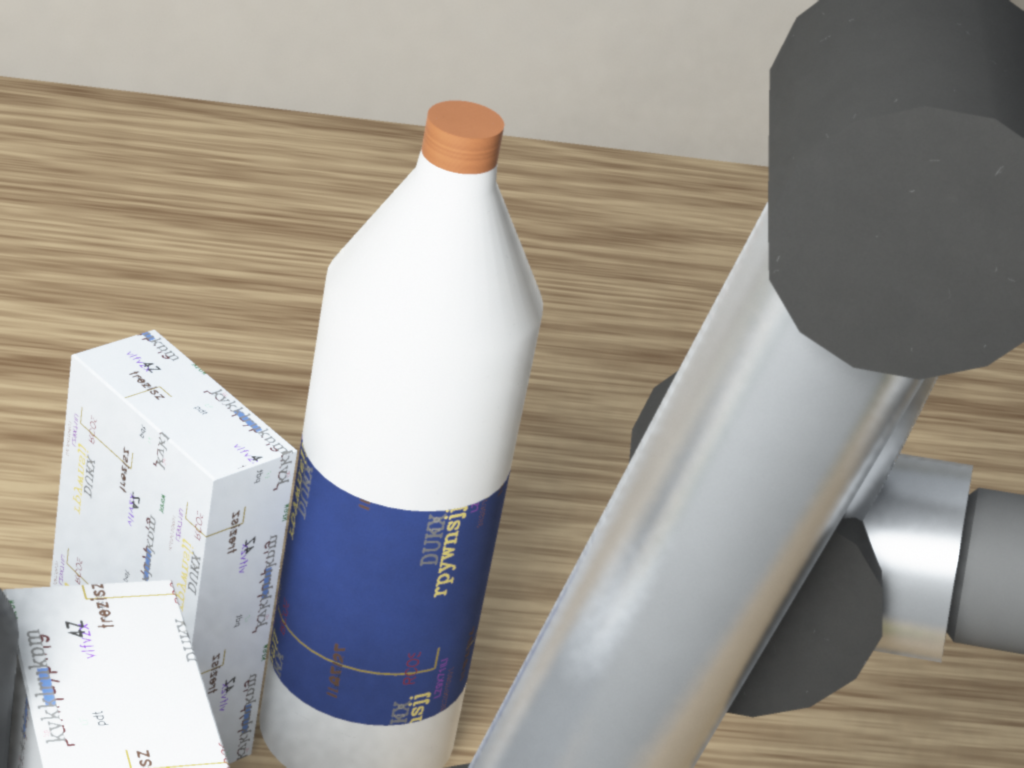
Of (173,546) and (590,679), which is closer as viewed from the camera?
(590,679)

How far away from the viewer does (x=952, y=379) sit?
153.8cm

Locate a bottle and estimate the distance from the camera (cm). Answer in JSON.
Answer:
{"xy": [403, 464], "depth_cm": 107.0}

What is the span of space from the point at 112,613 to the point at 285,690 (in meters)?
0.250

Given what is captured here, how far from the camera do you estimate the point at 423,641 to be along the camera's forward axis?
1125mm

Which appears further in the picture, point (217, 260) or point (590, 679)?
point (217, 260)

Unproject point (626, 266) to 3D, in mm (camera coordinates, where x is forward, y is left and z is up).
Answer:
(1582, -68, 69)

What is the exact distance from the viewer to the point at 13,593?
91.6 centimetres

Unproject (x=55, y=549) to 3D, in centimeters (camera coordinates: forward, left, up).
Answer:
(117.0, 19.9, -7.2)

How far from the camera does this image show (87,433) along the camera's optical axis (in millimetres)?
1123

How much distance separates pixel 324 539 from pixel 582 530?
276mm

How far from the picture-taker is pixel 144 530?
1.109 metres

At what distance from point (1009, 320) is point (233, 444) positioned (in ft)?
1.350

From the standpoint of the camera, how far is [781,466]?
0.809 m

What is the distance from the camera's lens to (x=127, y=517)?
111.7cm

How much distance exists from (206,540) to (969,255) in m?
0.424

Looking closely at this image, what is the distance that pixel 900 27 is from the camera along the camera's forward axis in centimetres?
77.0

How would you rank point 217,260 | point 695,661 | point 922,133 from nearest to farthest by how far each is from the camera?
point 922,133 < point 695,661 < point 217,260
